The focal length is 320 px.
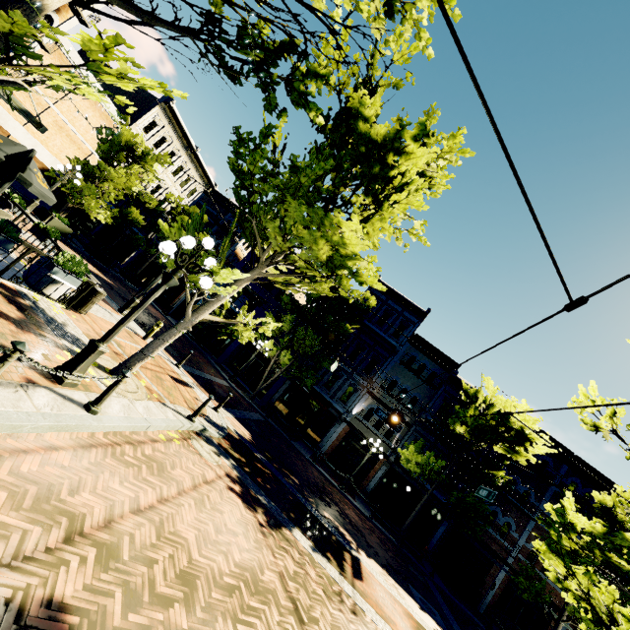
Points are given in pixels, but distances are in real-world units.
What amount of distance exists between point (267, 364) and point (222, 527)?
20743 millimetres

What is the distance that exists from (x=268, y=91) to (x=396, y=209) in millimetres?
3678

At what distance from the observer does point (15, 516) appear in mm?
3146

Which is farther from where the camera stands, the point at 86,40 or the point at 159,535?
the point at 159,535

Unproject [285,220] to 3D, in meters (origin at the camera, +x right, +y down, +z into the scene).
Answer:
(-0.64, -2.09, 6.93)

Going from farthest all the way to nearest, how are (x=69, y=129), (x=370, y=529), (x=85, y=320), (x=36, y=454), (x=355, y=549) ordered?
(x=69, y=129), (x=370, y=529), (x=355, y=549), (x=85, y=320), (x=36, y=454)

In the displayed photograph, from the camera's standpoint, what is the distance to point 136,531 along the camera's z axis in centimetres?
417

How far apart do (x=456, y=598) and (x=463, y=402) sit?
10394mm

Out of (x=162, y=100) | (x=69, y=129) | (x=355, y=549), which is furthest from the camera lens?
(x=162, y=100)

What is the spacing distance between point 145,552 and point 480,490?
14.8m

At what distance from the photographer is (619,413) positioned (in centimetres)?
809

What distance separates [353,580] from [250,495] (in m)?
3.73

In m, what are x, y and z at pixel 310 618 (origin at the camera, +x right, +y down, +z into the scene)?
(-0.08, 5.31, 5.50)

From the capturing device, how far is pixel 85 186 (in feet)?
58.2

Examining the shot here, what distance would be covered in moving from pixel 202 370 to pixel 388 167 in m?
14.9

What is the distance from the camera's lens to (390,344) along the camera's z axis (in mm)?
25359

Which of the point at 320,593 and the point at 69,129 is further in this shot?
the point at 69,129

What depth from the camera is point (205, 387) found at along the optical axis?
14695 mm

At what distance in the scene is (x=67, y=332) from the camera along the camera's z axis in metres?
7.58

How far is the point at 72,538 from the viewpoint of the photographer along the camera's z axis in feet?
11.2

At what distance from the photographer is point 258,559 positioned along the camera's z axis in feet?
19.1

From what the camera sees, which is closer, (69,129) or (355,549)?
(355,549)

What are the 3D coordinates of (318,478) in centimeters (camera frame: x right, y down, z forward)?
(18, 876, 1684)
